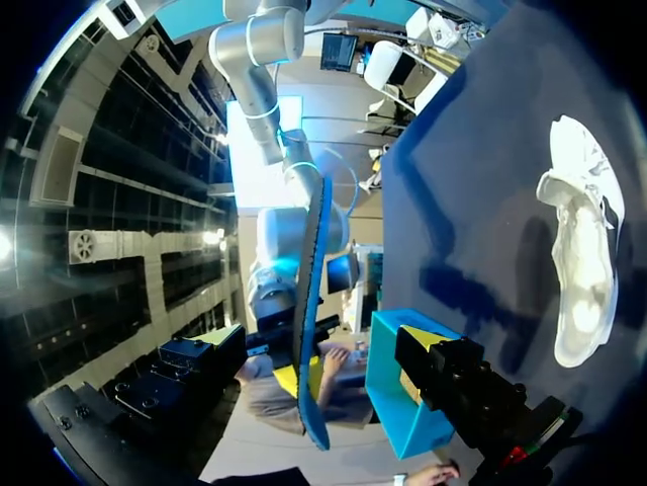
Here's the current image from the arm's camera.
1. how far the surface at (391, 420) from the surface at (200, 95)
Roughly 241.5 in.
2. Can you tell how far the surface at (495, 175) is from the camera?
Roughly 11.5 in.
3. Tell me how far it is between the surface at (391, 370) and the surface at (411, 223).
About 20.8 in.
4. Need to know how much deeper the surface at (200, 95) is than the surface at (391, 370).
Looks like 116.0 in.
